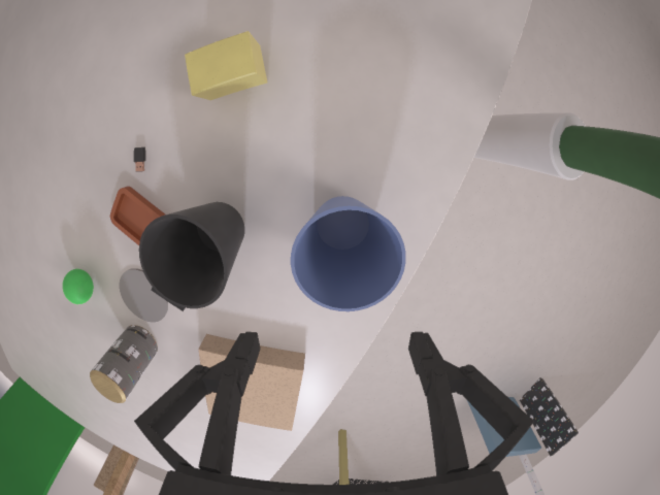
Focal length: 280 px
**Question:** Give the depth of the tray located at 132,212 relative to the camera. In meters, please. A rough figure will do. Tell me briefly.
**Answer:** Approximately 0.31 m.

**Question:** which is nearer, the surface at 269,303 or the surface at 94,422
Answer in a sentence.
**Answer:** It looks like the surface at 269,303 is nearer.

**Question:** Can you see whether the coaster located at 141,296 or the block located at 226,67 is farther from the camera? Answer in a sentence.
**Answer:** I'd go with the coaster.

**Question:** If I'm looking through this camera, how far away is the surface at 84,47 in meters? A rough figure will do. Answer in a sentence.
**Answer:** It's about 0.22 m away.

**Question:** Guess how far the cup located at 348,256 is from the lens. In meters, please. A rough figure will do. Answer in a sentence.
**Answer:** I'd say 0.31 m.

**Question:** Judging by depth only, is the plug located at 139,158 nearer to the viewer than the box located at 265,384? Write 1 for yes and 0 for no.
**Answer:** 1

